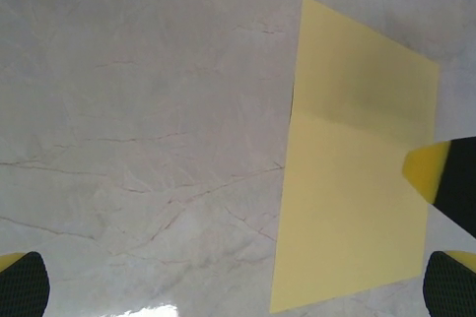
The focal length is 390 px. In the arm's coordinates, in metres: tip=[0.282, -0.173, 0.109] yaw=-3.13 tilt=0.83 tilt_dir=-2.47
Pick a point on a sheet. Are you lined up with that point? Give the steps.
Sheet: at (357, 174)
Going straight down, the gripper lands at: (90, 212)
Gap right in the picture: about 0.195 m
Gap up in the picture: about 0.002 m
Picture right, in the arm's axes = (cos(yaw), sin(yaw)) = (cos(-3.13), sin(-3.13)) = (-1.000, -0.012)
Picture up, in the arm's axes = (-sin(yaw), cos(yaw)) = (0.012, -1.000)
Move = gap right * picture right + gap up * picture up = 0.195 * (-1.000, -0.012) + 0.002 * (0.012, -1.000) = (-0.195, -0.004) m
New position = tip + move = (0.282, -0.173) + (-0.195, -0.004) = (0.087, -0.177) m
Distance to move = sqrt((-0.195)^2 + (-0.004)^2) = 0.195 m
Lined up (within 0.02 m)? 0.195 >= 0.02, so no
